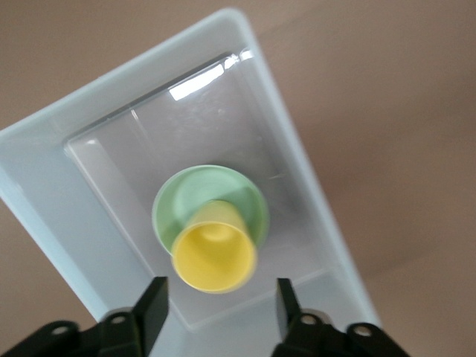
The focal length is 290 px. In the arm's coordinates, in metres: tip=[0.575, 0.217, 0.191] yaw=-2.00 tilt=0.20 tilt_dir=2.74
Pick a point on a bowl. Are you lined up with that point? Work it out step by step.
Bowl: pixel (201, 189)
Spot straight below the gripper: (230, 186)
Error right in the image ≈ -0.035 m
Error up in the image ≈ -0.003 m
Image right, in the arm's axes = (cos(yaw), sin(yaw)) = (cos(-2.00), sin(-2.00)) = (-0.416, -0.909)
Image up, in the arm's axes = (-sin(yaw), cos(yaw)) = (0.909, -0.416)
Move = error right × image right + error up × image up = -0.035 × (-0.416, -0.909) + (-0.003) × (0.909, -0.416) = (0.012, 0.033) m
New position = tip + move = (0.575, 0.217) + (0.012, 0.033) = (0.587, 0.250) m
Length of the move = √(0.012² + 0.033²) = 0.035 m
Lined up (within 0.02 m)? 0.035 ≥ 0.02, so no
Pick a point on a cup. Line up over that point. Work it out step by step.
Cup: pixel (213, 256)
Spot straight below the gripper: (230, 186)
Error right in the image ≈ -0.018 m
Error up in the image ≈ -0.061 m
Image right, in the arm's axes = (cos(yaw), sin(yaw)) = (cos(-2.00), sin(-2.00)) = (-0.416, -0.909)
Image up, in the arm's axes = (-sin(yaw), cos(yaw)) = (0.909, -0.416)
Move = error right × image right + error up × image up = -0.018 × (-0.416, -0.909) + (-0.061) × (0.909, -0.416) = (-0.048, 0.042) m
New position = tip + move = (0.575, 0.217) + (-0.048, 0.042) = (0.527, 0.259) m
Length of the move = √((-0.048)² + 0.042²) = 0.064 m
Already lined up (within 0.02 m)? 0.064 ≥ 0.02, so no
